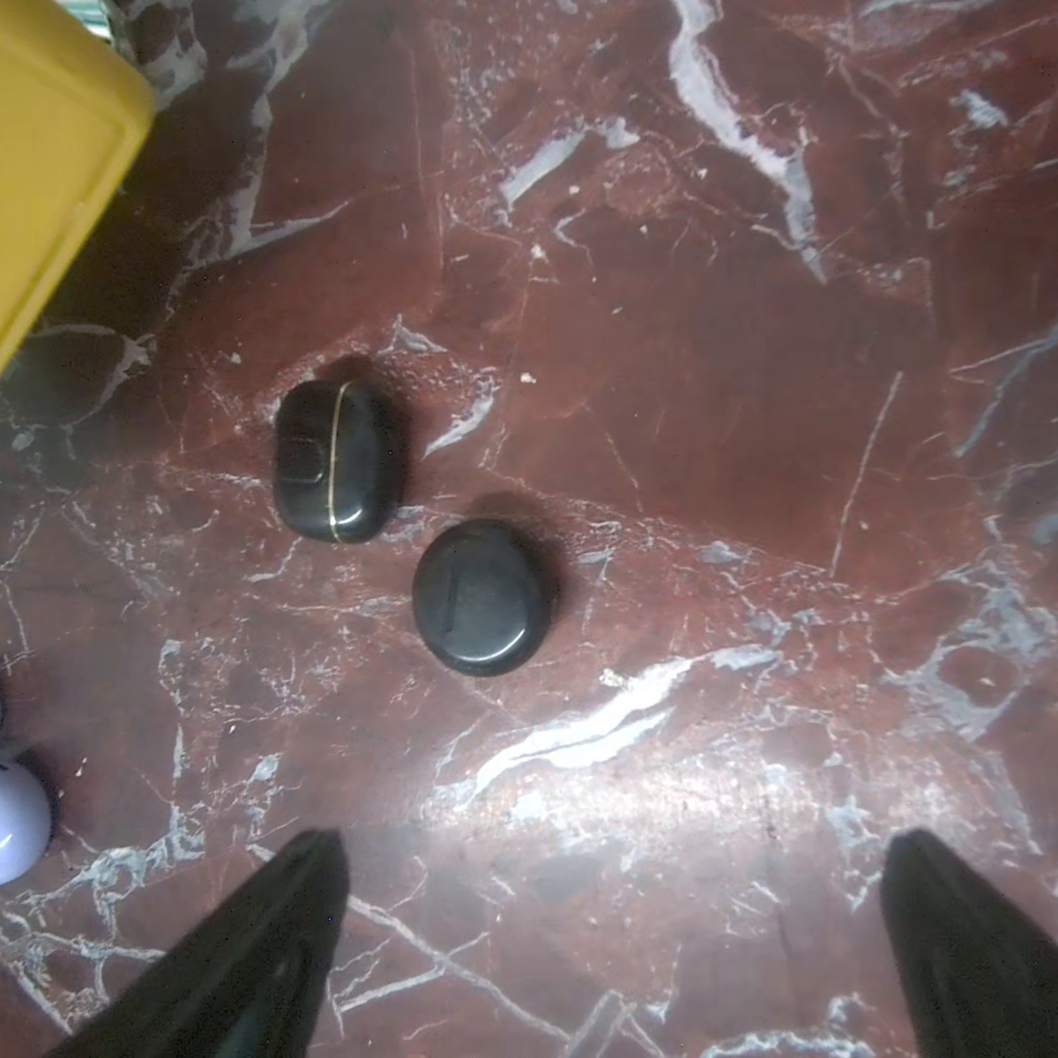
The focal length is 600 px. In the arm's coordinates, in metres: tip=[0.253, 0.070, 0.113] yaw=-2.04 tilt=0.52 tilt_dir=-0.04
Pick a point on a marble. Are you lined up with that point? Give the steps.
Marble: at (903, 358)
Where the gripper would land: (686, 688)
Error right in the image: about 0.066 m
Error up in the image: about 0.098 m
Image right, in the arm's axes = (cos(yaw), sin(yaw)) = (cos(-2.04), sin(-2.04)) = (-0.452, -0.892)
Image up, in the arm's axes = (-sin(yaw), cos(yaw)) = (0.892, -0.452)
Move = error right * image right + error up * image up = 0.066 * (-0.452, -0.892) + 0.098 * (0.892, -0.452) = (0.058, -0.103) m
New position = tip + move = (0.253, 0.070) + (0.058, -0.103) = (0.311, -0.033) m
Length of the move = sqrt(0.058^2 + (-0.103)^2) = 0.118 m
Lined up (within 0.02 m)? 0.118 >= 0.02, so no
